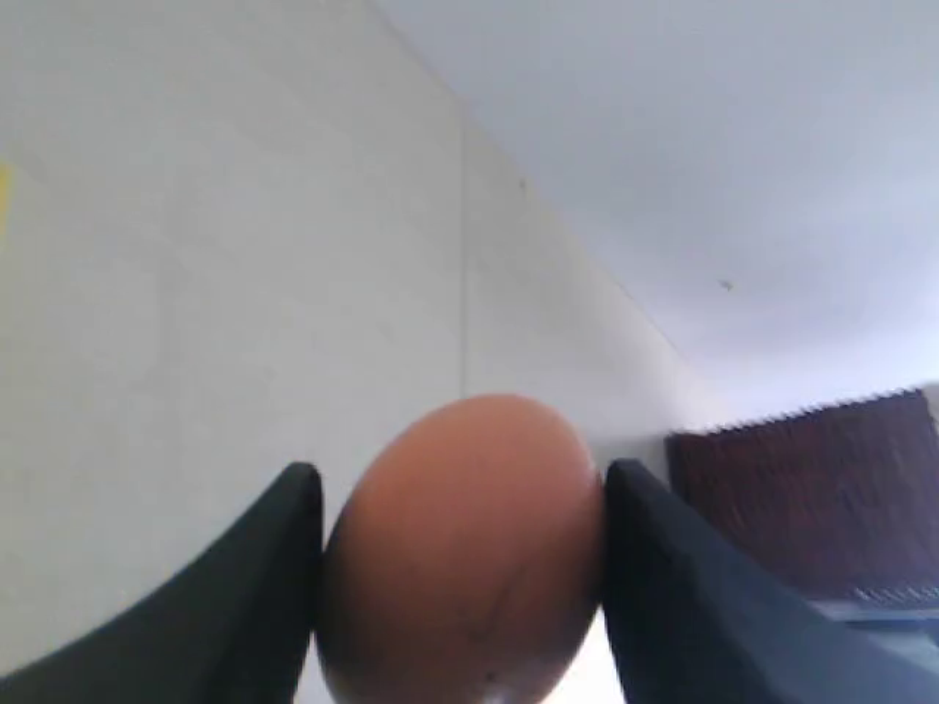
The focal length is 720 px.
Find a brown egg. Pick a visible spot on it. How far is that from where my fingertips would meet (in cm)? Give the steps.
Where the fingertips would meet: at (463, 513), depth ≈ 12.0 cm
Brown egg: at (461, 568), depth ≈ 9.2 cm
Ahead = object depth - fingertip depth = 9.2 - 12.0 = -2.8 cm
Right of the fingertips ≈ 0.0 cm
Down from the fingertips ≈ -0.1 cm
Distance = sqrt(ahead^2 + right^2 + down^2) = sqrt((-2.8)^2 + 0.0^2 + (-0.1)^2) = 2.8 cm
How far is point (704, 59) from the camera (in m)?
0.55
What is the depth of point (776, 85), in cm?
57.8
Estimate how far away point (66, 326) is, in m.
0.25
